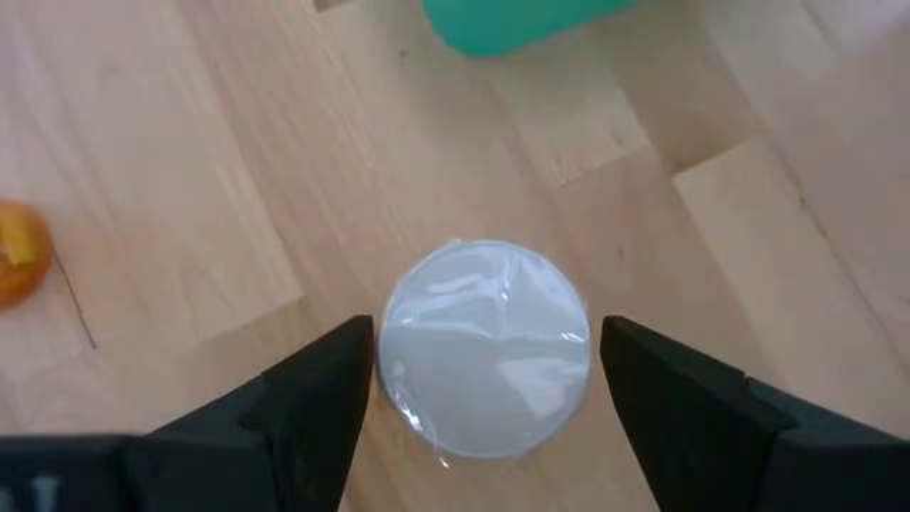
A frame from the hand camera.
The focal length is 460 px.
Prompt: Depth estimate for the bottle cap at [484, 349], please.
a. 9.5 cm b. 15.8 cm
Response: a

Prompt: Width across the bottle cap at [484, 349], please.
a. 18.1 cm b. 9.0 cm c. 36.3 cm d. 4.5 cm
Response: d

